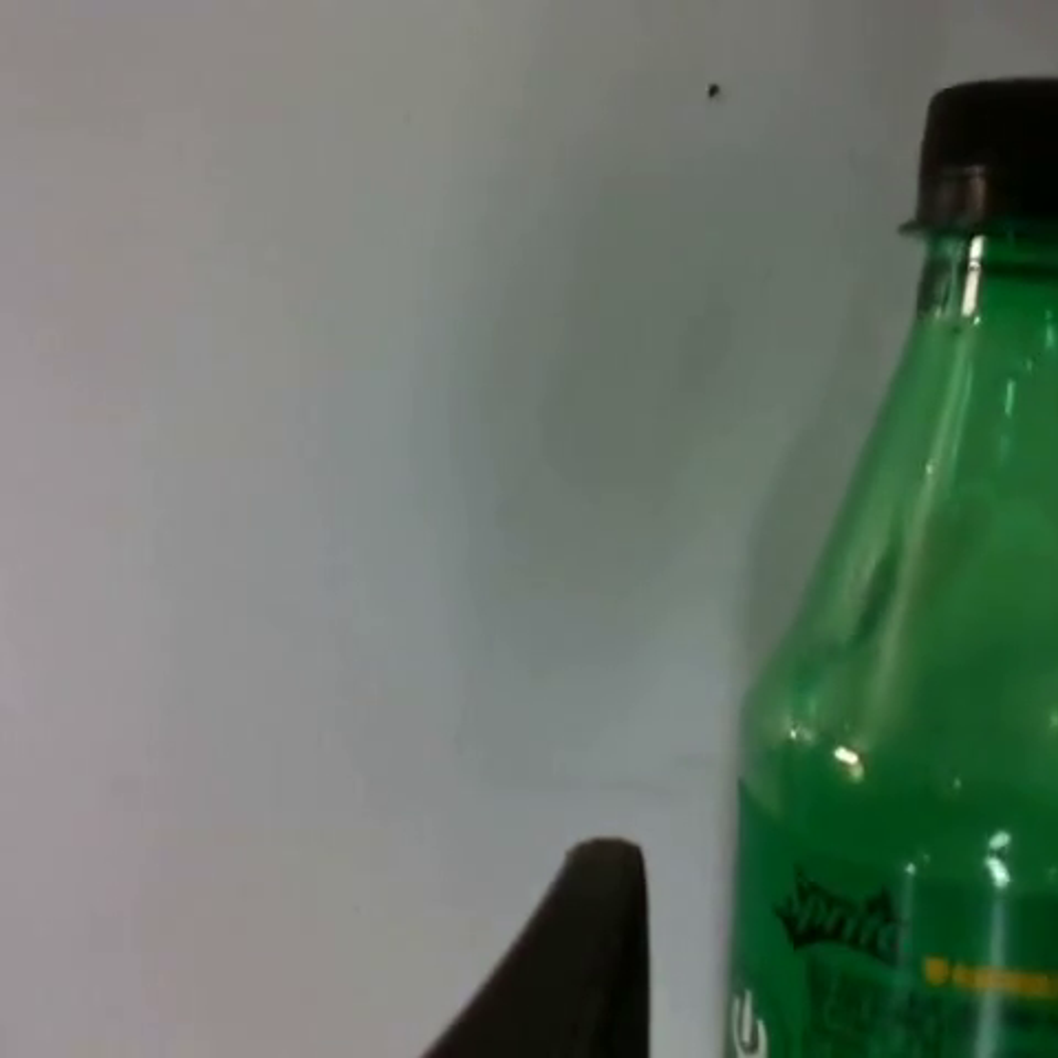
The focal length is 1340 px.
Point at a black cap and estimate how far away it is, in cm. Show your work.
Location: (1041, 155)
Endpoints: (1042, 220), (1048, 77)
Size in pixels = √((1048 − 1042)² + (220 − 77)²) = 143 px
True size ≈ 1.8 cm
Depth = focal length × true size ÷ size in pixels = 1340 × 1.8 ÷ 143 = 16.9 cm
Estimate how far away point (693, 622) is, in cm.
20.6
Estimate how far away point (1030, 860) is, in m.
0.147
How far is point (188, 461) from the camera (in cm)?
20.5
